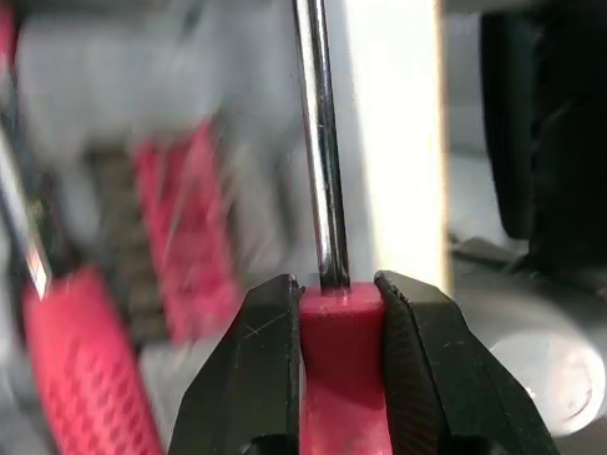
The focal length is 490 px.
Between the red-handled screwdriver @ (339, 440) and the point at (476, 350), the object deeper in the scene is the red-handled screwdriver @ (339, 440).
The z-distance from the camera to the point at (77, 438) is eleven centimetres.
In camera coordinates, the point at (24, 4) has a depth of nine centimetres.
The point at (435, 301) is at a depth of eight centimetres.
In this image, the depth of the point at (133, 13) is roughly ten centimetres.
The range from the camera to the point at (18, 132) is ten centimetres.
The depth of the point at (3, 279) is ten centimetres.
